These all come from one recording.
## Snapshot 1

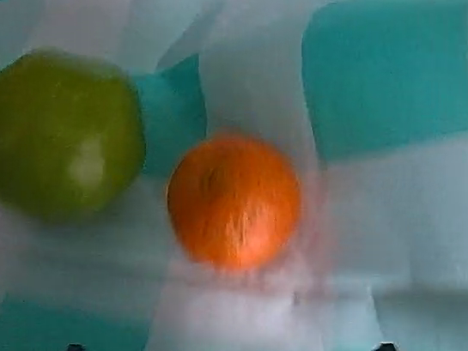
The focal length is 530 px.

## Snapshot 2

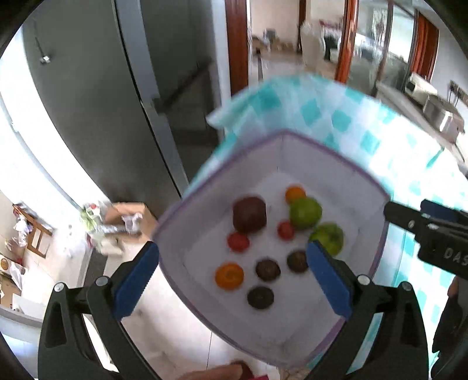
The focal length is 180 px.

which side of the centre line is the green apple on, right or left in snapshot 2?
right
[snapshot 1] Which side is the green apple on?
left
